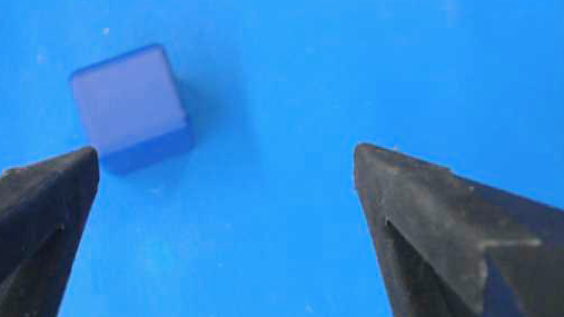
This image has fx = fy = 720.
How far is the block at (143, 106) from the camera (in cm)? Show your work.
Real span ≈ 3.9 cm
Opposite edges: (85, 127), (180, 93)
Span in the image = √((180 - 85)² + (127 - 93)²) = 101 px
Distance = focal length · real span / span in the image = 720 · 3.9 / 101 = 27.8 cm
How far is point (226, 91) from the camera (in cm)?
32.9
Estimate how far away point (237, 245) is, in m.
0.32
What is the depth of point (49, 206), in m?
0.12
